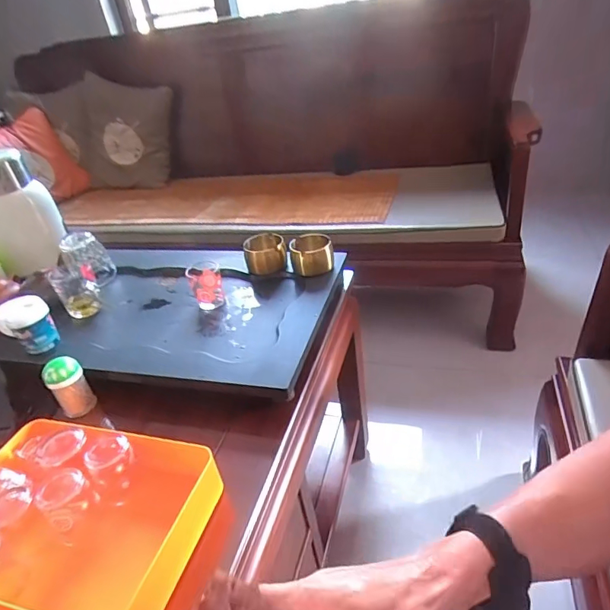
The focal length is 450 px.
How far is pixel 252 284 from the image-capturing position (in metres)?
0.847

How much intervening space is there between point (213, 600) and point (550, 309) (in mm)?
1393

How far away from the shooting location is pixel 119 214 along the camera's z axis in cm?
167.5

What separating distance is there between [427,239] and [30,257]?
38.12 inches

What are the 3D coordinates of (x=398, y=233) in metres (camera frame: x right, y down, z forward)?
(0.274, -0.207, 1.312)

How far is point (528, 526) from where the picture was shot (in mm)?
322

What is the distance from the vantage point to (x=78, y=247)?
0.875 meters

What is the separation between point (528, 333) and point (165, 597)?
50.80 inches

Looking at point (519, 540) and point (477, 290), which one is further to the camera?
point (477, 290)

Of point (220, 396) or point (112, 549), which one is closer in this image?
point (112, 549)

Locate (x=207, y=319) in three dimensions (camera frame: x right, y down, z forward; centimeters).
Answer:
(-16.2, 2.5, 75.4)

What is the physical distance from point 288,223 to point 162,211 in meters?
0.509

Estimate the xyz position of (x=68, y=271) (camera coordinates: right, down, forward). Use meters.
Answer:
(-0.449, -0.064, 0.874)

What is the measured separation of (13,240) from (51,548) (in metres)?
0.662

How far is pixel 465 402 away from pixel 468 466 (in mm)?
365

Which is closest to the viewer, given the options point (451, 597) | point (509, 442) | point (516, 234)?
point (451, 597)

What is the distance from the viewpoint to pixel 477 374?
1408 mm

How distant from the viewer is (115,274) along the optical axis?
937 mm

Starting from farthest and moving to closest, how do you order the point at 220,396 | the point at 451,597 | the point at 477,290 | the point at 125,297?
the point at 477,290
the point at 125,297
the point at 220,396
the point at 451,597

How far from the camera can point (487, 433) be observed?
1.150m

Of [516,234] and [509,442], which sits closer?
[509,442]

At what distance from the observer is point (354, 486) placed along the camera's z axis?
106.9 cm

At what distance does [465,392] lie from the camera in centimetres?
140.8
